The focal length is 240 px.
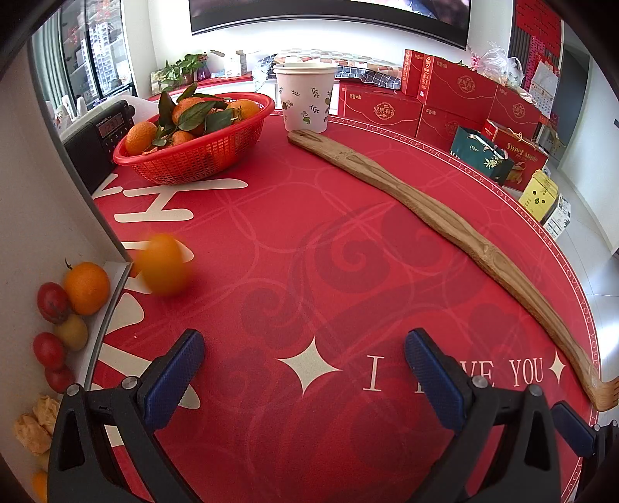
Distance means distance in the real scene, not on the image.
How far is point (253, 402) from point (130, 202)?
0.704 feet

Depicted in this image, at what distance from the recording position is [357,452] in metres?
0.081

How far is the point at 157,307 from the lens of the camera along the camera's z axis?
123 millimetres

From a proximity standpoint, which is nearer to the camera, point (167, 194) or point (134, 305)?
point (134, 305)

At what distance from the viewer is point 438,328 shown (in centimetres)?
11.6

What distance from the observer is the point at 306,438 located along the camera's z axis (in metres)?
0.086

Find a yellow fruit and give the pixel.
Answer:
(72, 333)

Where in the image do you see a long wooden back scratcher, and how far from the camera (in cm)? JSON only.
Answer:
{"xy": [445, 221], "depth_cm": 15.5}

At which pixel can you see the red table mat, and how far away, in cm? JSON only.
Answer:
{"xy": [310, 252], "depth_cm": 14.7}

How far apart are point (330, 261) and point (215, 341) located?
0.265ft

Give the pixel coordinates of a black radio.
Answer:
[97, 143]

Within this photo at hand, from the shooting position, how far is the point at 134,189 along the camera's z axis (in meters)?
0.200

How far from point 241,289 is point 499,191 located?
0.297 metres

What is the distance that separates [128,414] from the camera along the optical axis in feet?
0.154

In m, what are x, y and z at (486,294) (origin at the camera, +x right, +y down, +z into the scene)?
(0.125, 0.021, 0.126)

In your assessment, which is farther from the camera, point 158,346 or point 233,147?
point 233,147

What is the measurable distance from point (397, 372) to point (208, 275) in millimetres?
120

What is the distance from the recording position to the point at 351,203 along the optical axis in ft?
0.572

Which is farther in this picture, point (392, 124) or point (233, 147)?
point (392, 124)

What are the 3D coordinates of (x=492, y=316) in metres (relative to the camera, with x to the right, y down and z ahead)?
(0.123, 0.034, 0.117)

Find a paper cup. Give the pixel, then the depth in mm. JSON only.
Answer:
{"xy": [306, 97], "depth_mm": 207}

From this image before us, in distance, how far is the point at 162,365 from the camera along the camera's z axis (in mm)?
75

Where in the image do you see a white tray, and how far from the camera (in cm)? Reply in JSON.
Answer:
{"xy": [116, 271], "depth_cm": 13.2}
